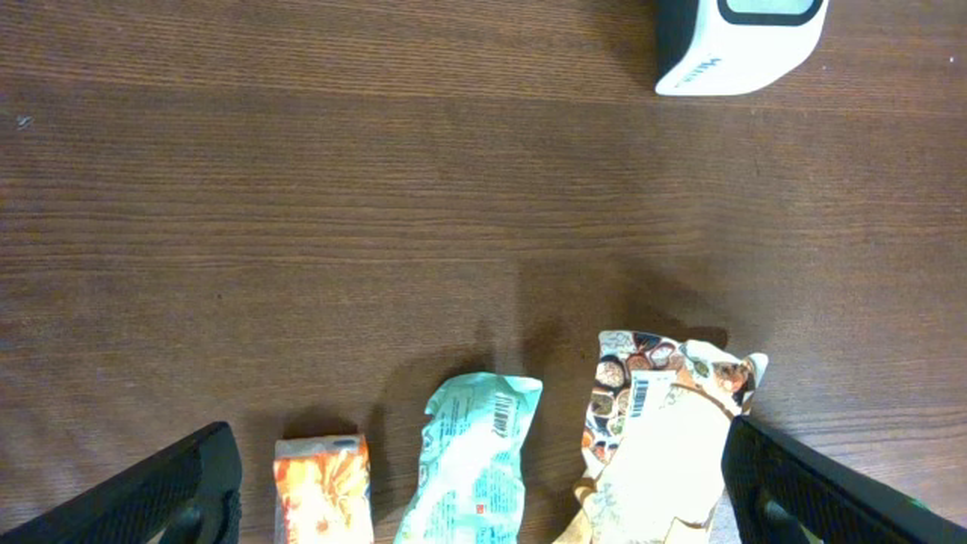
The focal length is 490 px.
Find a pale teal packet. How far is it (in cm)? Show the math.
Pixel: (464, 508)
Opposite edges: (420, 454), (520, 469)
Size in pixels = √((520 - 420)² + (469 - 454)²) = 101 px
Actual size ≈ 6.2 cm
Depth = focal length × actual size / size in pixels = 490 × 6.2 / 101 = 30.1 cm
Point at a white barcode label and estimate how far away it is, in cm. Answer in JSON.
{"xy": [502, 401], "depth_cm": 29.0}
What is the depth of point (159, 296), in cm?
27.9
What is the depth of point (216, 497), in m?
0.087
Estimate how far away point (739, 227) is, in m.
0.365
